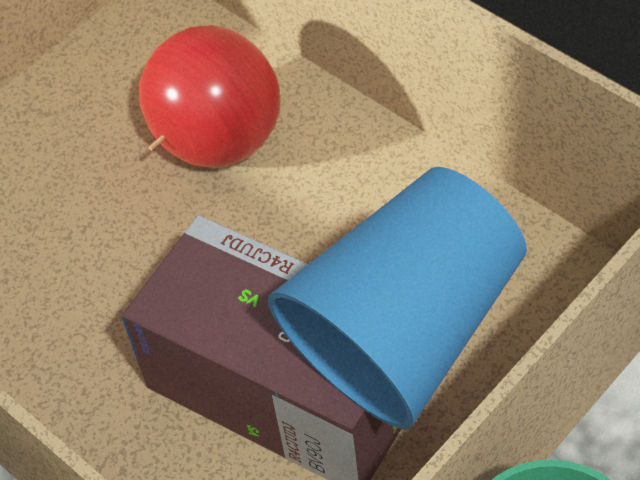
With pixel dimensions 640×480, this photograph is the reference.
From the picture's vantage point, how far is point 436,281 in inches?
22.40

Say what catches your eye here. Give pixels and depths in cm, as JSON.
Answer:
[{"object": "cup", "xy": [402, 293], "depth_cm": 56.3}]

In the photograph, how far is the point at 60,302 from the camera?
2.464 ft

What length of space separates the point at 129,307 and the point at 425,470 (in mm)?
180

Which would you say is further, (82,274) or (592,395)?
(82,274)

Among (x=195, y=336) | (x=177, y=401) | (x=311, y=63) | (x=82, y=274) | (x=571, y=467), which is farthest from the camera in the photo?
(x=311, y=63)

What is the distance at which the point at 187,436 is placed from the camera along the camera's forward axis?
700 mm

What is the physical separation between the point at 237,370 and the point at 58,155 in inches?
9.17

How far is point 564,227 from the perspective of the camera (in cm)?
75.4

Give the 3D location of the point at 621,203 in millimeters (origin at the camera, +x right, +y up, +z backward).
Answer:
(152, 18, -710)

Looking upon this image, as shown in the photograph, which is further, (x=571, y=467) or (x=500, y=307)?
(x=500, y=307)

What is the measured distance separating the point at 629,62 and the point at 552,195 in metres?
0.501

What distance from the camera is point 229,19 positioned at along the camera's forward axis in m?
0.861

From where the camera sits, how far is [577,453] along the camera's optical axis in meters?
0.682

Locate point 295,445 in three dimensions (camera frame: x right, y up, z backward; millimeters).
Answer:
(-12, -98, -667)

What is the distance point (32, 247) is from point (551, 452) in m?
0.302

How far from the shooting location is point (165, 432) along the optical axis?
2.303ft

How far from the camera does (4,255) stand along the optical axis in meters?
0.772
